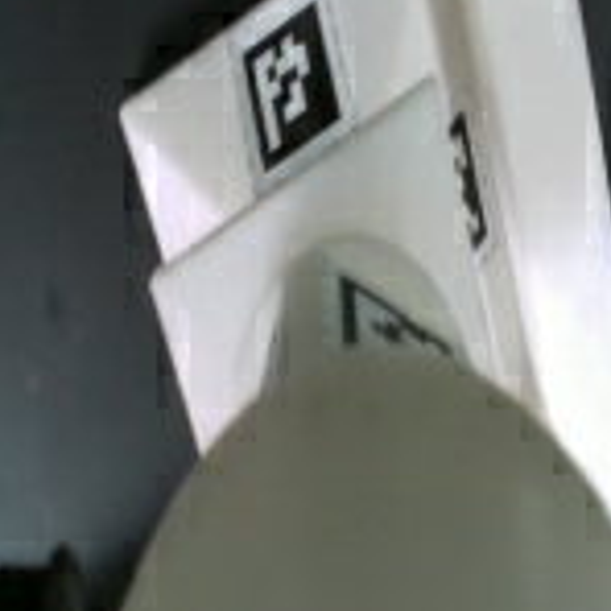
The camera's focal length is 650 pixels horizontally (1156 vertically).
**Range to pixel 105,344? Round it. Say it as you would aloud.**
nineteen centimetres

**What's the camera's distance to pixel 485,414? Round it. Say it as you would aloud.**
six centimetres

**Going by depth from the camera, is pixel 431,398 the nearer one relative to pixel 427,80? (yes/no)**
yes

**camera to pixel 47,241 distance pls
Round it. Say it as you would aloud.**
nineteen centimetres

